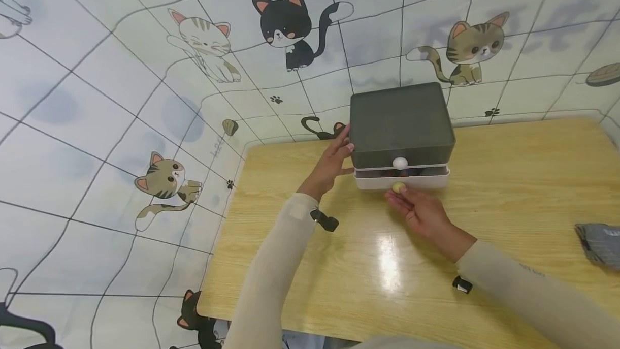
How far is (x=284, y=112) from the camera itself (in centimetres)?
70.3

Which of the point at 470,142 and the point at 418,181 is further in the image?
the point at 470,142

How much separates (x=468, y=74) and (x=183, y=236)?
0.81 meters

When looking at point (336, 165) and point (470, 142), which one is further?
point (470, 142)

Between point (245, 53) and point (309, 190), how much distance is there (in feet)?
1.20

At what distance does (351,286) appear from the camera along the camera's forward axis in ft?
1.77

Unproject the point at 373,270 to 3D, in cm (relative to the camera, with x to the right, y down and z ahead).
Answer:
(14.9, 24.8, 56.3)

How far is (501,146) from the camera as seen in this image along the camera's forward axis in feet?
2.08

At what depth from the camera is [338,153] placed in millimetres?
488

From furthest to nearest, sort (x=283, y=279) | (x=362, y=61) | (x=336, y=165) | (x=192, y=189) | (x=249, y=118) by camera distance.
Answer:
(x=249, y=118), (x=192, y=189), (x=362, y=61), (x=336, y=165), (x=283, y=279)

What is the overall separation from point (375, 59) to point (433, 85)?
5.66 inches

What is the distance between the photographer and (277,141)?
0.86 metres

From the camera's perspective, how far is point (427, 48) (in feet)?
1.73

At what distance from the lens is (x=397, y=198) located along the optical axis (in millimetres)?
534

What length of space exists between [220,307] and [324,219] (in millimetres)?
399

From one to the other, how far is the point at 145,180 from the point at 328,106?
48.4 centimetres

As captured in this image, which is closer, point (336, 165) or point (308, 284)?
point (336, 165)

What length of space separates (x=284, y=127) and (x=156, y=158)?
15.06 inches

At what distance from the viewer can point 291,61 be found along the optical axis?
0.55m

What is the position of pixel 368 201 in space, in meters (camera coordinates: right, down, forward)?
(0.158, 0.080, 0.649)

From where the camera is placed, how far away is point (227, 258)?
67.3cm

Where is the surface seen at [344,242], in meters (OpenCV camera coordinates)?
(0.087, 0.189, 0.605)

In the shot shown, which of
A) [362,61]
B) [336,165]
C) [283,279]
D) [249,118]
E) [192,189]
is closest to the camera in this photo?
[283,279]
